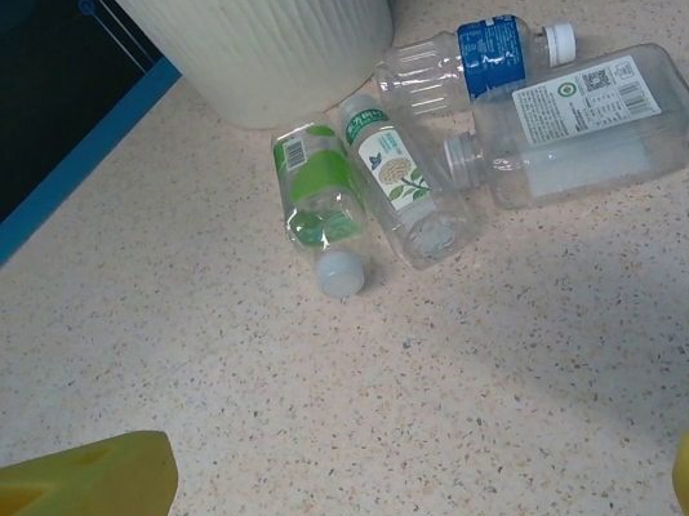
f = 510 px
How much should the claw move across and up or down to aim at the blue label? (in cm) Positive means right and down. +5.4, -5.6
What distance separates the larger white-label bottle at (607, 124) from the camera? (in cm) 32.2
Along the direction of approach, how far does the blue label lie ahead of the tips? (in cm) 35.6
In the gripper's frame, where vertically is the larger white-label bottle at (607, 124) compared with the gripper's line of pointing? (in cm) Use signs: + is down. -1.2
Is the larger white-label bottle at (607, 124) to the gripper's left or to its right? right
